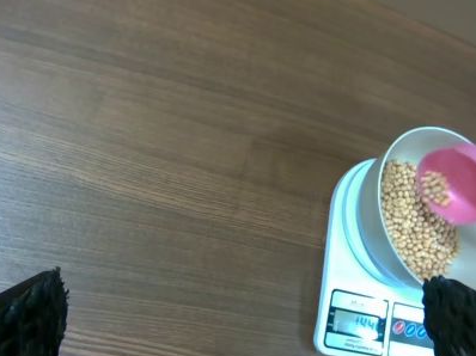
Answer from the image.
How far must you still advance to be level with the pink scoop?
a: 240 millimetres
b: 472 millimetres
c: 122 millimetres
Answer: a
Looking at the image, does the pink scoop sit to the right of the end effector?
a: No
b: Yes
Answer: b
Do I correct left or right to get aligned with the scale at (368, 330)?
a: left
b: right
Answer: b
Measured only along the gripper's pointing direction, how far away from the fingertips is the scale?
a: 201 millimetres
b: 620 millimetres
c: 115 millimetres
d: 353 millimetres
Answer: a
In the wrist-mounted camera's picture, how far above or below the tool's aim does the scale appear?
a: 253 millimetres down
b: 253 millimetres up
Answer: a
